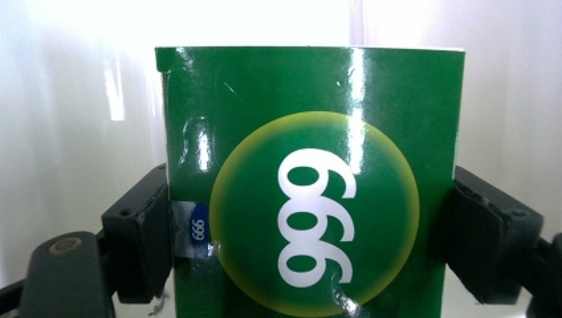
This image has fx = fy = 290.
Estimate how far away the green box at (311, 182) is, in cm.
7.8
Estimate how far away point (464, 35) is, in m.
0.225
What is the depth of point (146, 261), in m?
0.067
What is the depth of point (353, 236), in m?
0.078
